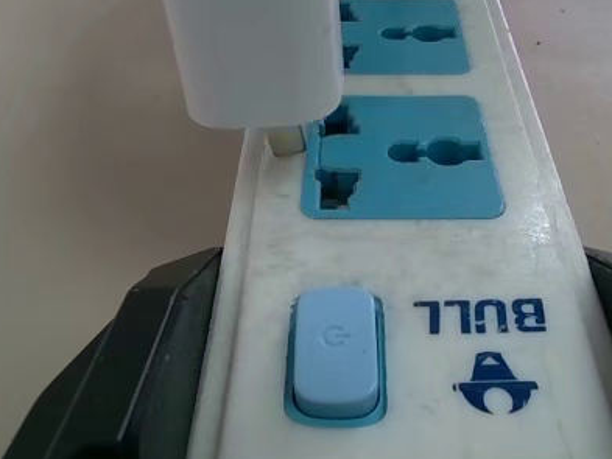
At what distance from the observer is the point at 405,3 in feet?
0.462

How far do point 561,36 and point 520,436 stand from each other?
0.500 feet

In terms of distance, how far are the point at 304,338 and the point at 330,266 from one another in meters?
0.014

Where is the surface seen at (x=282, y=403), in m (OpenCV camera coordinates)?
(-0.003, 0.022, 0.076)

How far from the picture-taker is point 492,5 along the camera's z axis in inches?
5.64

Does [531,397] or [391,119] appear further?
[391,119]

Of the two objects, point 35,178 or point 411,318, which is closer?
point 411,318

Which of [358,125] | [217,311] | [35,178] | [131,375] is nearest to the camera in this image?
[131,375]

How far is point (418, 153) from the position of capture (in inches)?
4.21

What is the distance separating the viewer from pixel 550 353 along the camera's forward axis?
7.7cm

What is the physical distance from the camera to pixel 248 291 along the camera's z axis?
87 mm

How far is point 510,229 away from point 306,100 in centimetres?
3.7

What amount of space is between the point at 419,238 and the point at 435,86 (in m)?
0.040

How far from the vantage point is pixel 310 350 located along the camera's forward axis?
7.6 centimetres

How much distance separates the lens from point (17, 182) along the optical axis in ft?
0.477

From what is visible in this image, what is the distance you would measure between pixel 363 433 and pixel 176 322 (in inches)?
1.02

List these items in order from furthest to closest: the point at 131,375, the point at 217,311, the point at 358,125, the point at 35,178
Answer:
the point at 35,178
the point at 358,125
the point at 217,311
the point at 131,375

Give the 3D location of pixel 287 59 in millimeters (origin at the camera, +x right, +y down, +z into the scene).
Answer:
(-2, -23, 82)

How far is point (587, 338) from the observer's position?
0.255ft

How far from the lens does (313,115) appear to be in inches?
3.55

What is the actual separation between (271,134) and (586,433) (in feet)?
0.216

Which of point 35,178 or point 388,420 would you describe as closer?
point 388,420

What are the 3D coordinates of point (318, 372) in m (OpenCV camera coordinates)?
(0.002, 0.017, 0.075)
